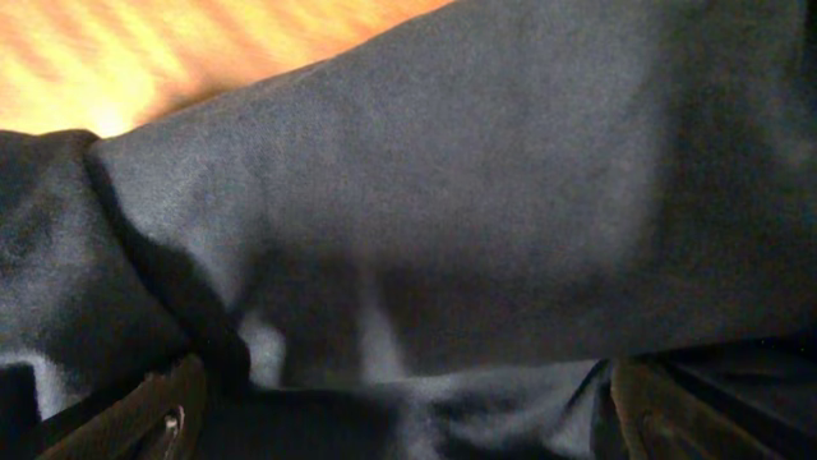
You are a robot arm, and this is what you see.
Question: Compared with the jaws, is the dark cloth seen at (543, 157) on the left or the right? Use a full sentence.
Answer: In this image, the dark cloth seen at (543, 157) sits on the gripper's right.

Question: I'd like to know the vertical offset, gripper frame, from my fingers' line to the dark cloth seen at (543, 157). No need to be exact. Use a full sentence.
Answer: In the gripper frame, the vertical correction needed to align with the dark cloth seen at (543, 157) is 5 centimeters up.

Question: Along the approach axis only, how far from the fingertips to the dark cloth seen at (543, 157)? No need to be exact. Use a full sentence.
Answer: The dark cloth seen at (543, 157) lies ahead of the gripper tips, along the gripper axis, by 1 centimeter.

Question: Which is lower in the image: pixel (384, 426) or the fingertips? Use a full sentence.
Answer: In the image, pixel (384, 426) appears lower than the fingertips.

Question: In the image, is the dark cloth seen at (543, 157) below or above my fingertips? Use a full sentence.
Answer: In the image, the dark cloth seen at (543, 157) is above the fingertips.

